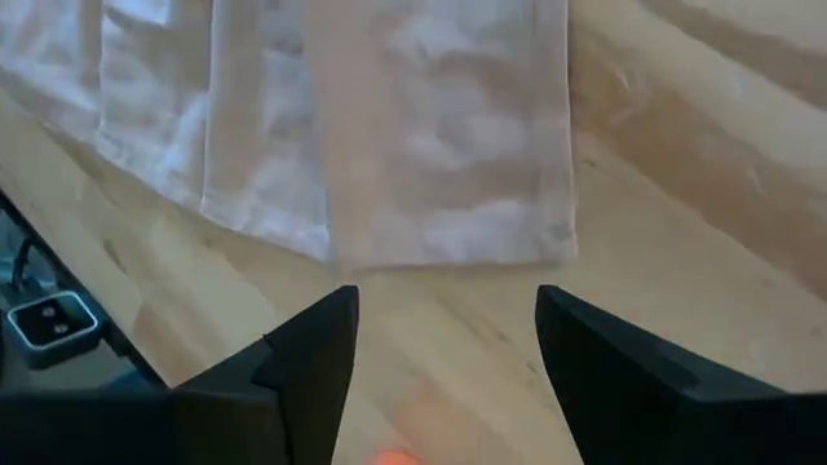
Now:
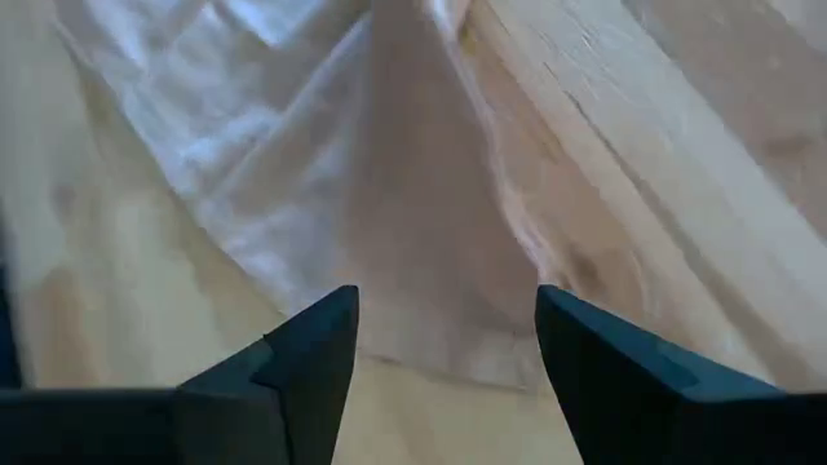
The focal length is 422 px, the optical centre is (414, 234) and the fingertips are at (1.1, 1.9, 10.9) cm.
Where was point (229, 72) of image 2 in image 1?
[155, 74]
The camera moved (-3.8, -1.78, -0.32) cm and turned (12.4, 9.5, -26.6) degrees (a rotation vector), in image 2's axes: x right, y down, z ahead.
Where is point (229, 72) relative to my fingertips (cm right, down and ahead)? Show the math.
In image 1: (155, 74)
Lens distortion: small
Without the rotation = (155, 74) rotated by (-12.4, -9.5, 26.6) degrees = (164, 45)
Disparity in x = 164 - 229 = -65 px
Pixels from centre = 164 - 414 = -250 px
Depth = (focal length * move right - pixels from centre * move ahead) / disparity = (422 * (-3.8) - (-250) * (-0.32)) / (-65) = (-1603.6 - 80) / (-65) = -1683.6 / (-65) = 25.9 cm
Right of the camera = (x - centre x) * depth / focal length = (229 - 414) * 25.9 / 422 = -11.4 cm
Down from the camera = (y - centre y) * depth / focal length = (72 - 234) * 25.9 / 422 = -9.9 cm
From the fingertips = (right, down, depth) - fingertips = (-11.4, -9.9, 25.9) - (1.1, 1.9, 10.9) = (-12.5, -11.8, 15.0) cm
Is that point where the fingertips would close? no
